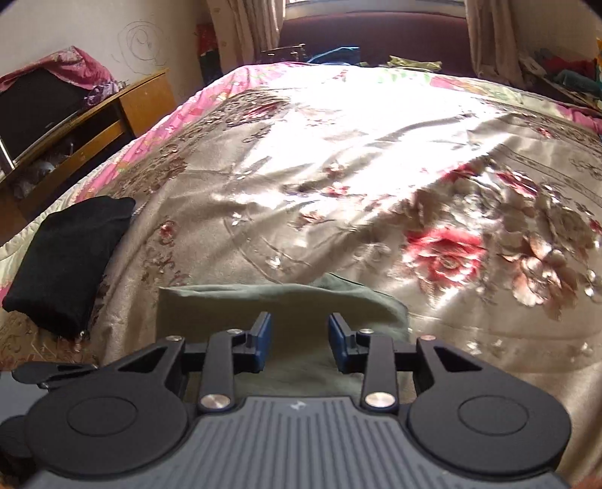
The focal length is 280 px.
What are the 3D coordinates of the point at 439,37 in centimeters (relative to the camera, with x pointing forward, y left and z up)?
(121.8, -93.6, 138.0)

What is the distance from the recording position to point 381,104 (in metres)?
0.55

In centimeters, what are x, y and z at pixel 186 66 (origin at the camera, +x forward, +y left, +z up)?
(175.7, 85.8, 148.4)

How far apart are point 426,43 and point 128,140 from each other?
6.041ft

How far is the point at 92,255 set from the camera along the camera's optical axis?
0.30 metres

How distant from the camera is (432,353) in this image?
0.07 metres

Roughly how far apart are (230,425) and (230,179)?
15.34 inches

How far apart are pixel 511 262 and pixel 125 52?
7.021 feet

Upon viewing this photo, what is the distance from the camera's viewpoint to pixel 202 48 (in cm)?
176.2

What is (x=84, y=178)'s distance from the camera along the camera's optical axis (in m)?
0.64

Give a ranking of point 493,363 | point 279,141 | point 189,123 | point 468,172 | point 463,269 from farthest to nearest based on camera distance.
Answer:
point 189,123
point 279,141
point 468,172
point 463,269
point 493,363

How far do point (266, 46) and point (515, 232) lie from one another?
2.07m

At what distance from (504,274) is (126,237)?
472 mm

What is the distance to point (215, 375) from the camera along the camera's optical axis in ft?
0.21

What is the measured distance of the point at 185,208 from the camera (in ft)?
1.18

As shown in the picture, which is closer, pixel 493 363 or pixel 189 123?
pixel 493 363

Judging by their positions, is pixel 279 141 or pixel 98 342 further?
pixel 279 141

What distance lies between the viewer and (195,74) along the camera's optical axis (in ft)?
6.11

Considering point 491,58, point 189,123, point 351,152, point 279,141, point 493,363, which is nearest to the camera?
point 493,363

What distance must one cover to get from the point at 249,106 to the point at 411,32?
58.94 inches

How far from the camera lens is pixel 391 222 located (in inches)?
11.15

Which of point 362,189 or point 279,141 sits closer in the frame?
point 362,189

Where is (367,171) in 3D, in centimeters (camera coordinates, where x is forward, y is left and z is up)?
(37.0, -10.2, 11.2)
